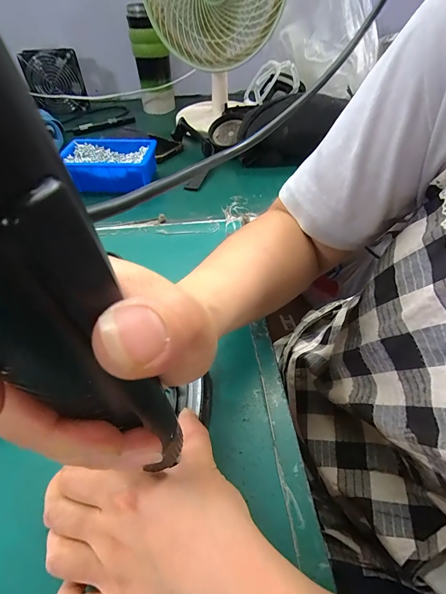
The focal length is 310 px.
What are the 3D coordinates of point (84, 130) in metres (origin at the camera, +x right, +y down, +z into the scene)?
(-0.316, -0.380, 0.707)

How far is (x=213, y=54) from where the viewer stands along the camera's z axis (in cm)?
58.7

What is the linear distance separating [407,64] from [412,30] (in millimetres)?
20

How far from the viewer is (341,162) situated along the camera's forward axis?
0.799ft

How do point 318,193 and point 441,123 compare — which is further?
point 318,193

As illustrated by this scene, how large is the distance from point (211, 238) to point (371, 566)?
42.2 cm

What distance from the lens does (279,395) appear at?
0.262 meters

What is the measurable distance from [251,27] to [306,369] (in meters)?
0.557

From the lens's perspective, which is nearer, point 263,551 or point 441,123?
point 263,551

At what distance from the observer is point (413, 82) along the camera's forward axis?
0.651 ft

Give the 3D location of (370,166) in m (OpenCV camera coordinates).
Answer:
(0.109, -0.097, 0.232)

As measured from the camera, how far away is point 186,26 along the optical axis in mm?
534

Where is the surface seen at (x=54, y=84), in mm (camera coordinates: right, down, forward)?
(-420, -529, 775)

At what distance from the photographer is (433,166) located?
0.216 meters

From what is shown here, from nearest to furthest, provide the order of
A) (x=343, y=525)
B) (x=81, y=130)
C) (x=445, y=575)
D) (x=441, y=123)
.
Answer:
(x=441, y=123) < (x=445, y=575) < (x=343, y=525) < (x=81, y=130)

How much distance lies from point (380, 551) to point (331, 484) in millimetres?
93

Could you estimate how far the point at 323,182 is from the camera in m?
0.256

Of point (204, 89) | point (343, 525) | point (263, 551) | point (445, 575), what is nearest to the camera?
point (263, 551)

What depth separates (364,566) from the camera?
12.89 inches

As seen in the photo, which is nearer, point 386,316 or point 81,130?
point 386,316

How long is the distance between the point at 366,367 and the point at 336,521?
0.204 m

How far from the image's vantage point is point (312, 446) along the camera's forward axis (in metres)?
0.345

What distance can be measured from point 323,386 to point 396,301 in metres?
0.146
